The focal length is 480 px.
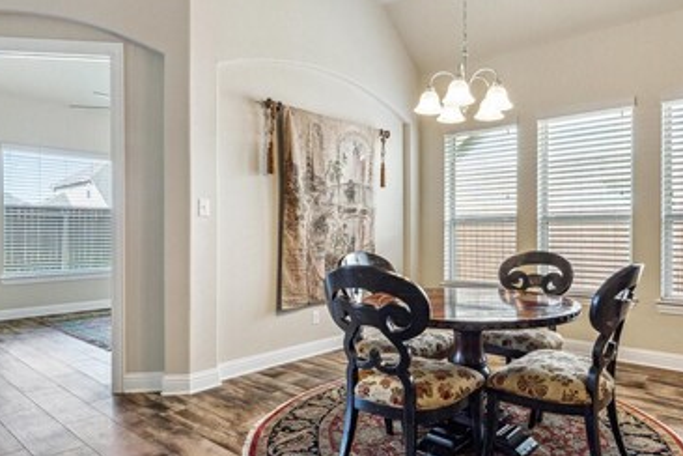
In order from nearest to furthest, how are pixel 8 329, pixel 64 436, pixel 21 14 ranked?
pixel 64 436 < pixel 21 14 < pixel 8 329

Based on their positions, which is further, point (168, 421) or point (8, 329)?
point (8, 329)

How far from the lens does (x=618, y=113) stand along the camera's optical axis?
3938 millimetres

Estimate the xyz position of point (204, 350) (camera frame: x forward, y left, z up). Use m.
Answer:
(3.57, 0.94, -0.87)

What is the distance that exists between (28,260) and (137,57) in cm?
462

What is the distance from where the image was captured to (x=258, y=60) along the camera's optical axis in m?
3.93

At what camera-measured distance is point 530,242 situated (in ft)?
14.7

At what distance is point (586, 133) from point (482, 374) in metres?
2.85

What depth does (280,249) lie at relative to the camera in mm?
4160

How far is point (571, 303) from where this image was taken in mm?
2349

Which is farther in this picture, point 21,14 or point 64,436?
point 21,14

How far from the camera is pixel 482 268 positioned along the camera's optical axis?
16.1 ft

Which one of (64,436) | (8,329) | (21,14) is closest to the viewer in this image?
(64,436)

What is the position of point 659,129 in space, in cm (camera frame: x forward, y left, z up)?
(369, -261, 80)

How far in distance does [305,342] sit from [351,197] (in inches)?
55.7

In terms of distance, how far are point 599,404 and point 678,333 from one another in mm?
2308

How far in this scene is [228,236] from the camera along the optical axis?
382 centimetres

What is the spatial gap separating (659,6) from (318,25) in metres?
2.85

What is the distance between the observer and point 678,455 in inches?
88.3

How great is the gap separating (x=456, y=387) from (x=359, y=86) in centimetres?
343

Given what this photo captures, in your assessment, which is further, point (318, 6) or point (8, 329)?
point (8, 329)

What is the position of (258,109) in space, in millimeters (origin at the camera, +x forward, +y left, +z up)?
(3988, 631, 950)

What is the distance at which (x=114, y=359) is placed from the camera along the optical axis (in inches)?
139
